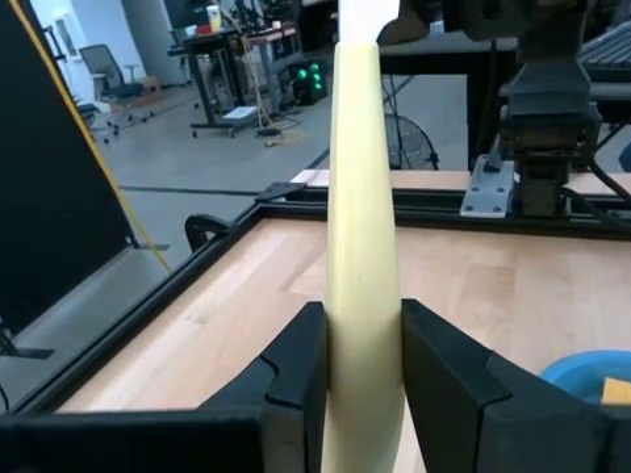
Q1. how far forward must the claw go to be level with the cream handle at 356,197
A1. About 1.2 cm

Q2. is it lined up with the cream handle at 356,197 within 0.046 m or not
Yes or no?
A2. Yes

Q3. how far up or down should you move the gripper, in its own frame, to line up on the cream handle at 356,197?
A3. Up: 2.8 cm

